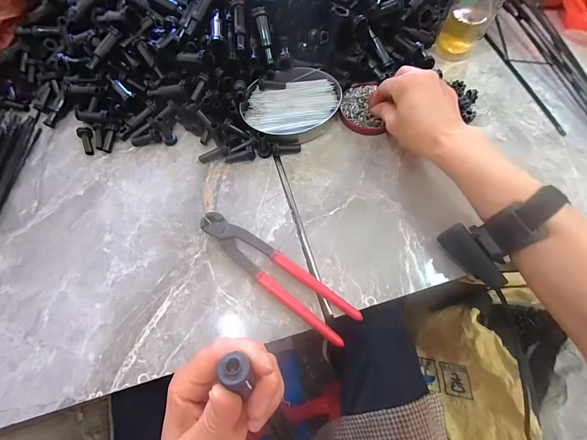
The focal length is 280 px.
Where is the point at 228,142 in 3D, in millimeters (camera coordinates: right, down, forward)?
(-86, -102, 366)

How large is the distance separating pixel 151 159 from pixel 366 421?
0.48 meters

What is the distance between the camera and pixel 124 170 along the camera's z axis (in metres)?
0.37

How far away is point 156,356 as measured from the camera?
11.15 inches

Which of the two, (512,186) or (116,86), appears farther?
(116,86)

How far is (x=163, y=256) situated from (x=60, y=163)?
0.21 m

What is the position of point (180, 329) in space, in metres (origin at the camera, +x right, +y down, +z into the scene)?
(-0.120, 0.116, 0.293)

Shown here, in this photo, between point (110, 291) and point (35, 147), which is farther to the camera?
point (35, 147)

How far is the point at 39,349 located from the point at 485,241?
47.0 centimetres

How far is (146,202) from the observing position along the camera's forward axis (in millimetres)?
351

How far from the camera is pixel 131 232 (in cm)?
33.4

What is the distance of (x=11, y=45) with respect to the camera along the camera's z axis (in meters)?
0.41

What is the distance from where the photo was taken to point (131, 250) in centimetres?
32.6

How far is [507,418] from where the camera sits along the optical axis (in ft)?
1.28

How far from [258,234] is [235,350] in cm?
16.8

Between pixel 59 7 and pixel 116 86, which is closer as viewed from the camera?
pixel 116 86

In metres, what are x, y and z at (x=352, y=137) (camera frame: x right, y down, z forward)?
(0.079, -0.111, 0.373)

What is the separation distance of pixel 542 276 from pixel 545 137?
0.755 ft

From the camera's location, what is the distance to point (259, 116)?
372 millimetres

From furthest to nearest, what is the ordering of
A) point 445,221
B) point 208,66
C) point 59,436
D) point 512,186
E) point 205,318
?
1. point 59,436
2. point 208,66
3. point 445,221
4. point 205,318
5. point 512,186

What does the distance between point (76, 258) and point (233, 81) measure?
11.35 inches

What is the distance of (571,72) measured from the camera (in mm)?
378

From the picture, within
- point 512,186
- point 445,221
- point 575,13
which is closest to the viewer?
point 512,186
